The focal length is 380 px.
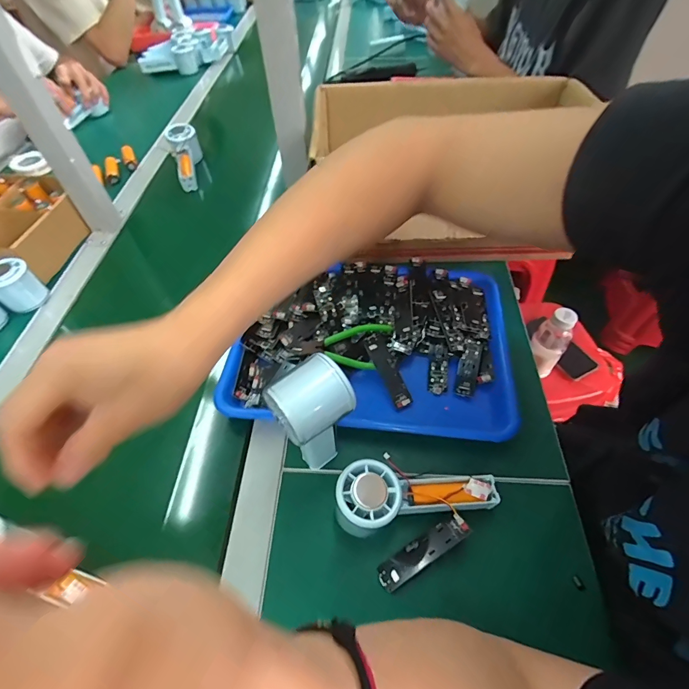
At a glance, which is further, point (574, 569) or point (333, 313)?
point (333, 313)

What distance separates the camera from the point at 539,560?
0.352 m

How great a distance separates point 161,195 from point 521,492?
1.318 m

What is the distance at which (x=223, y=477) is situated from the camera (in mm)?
441

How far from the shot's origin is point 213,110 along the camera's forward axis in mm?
1434

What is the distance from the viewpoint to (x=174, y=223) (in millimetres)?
1320

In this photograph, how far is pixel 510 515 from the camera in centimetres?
37.5

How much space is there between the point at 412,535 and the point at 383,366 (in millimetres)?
182

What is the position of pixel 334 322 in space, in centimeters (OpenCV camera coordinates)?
(-1.3, -2.8, 48.6)

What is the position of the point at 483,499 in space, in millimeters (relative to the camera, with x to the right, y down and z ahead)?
(129, 145, 359)

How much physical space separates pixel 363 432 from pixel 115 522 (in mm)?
262

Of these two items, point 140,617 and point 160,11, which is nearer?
point 140,617

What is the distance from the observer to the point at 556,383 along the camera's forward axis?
2.632 feet

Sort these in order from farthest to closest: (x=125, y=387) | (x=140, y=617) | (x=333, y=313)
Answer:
(x=333, y=313) → (x=125, y=387) → (x=140, y=617)

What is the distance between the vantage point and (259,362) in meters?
0.481

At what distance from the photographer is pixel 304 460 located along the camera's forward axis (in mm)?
415

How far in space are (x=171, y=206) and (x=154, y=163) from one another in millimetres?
567

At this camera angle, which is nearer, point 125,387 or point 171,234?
point 125,387

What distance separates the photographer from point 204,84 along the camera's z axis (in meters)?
1.149

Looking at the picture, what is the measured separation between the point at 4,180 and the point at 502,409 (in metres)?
0.851

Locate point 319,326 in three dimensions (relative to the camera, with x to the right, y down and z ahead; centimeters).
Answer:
(-3.2, -2.2, 48.6)

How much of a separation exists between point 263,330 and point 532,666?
1.316 ft

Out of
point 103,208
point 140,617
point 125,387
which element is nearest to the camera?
point 140,617
